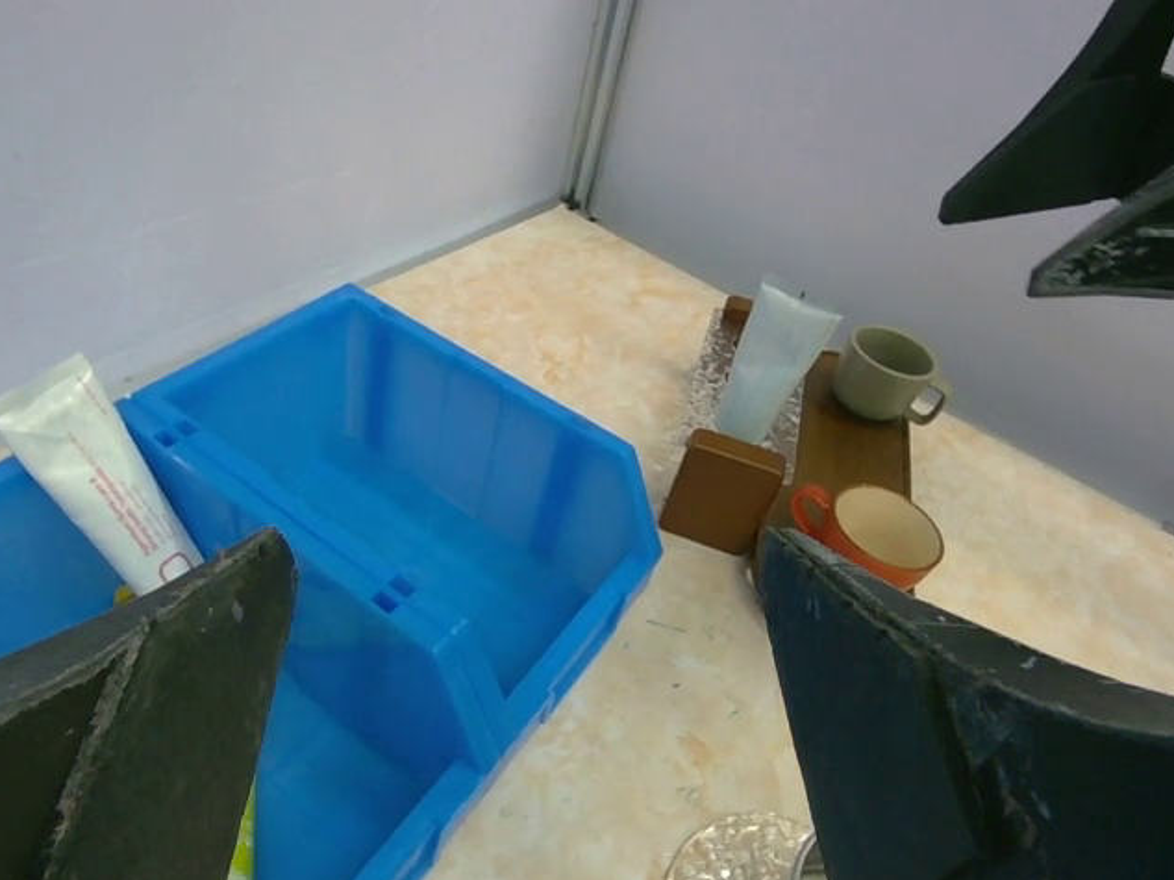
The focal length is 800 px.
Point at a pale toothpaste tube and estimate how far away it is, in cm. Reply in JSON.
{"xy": [778, 362], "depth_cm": 46.8}
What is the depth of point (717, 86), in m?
0.769
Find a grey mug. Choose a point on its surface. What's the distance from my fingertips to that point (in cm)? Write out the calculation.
Where the fingertips would meet: pixel (525, 549), depth ~ 14.9 cm
Grey mug: pixel (886, 371), depth ~ 57.6 cm
Forward = object depth - fingertip depth = 57.6 - 14.9 = 42.7 cm
Right of the fingertips ~ 26.0 cm
Down from the fingertips ~ -7.2 cm
Total distance = sqrt(forward**2 + right**2 + down**2) = sqrt(42.7**2 + 26.0**2 + (-7.2)**2) = 50.5 cm
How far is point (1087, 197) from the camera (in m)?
0.340
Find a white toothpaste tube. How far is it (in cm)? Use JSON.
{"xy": [99, 482], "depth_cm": 35.3}
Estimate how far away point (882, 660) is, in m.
0.098
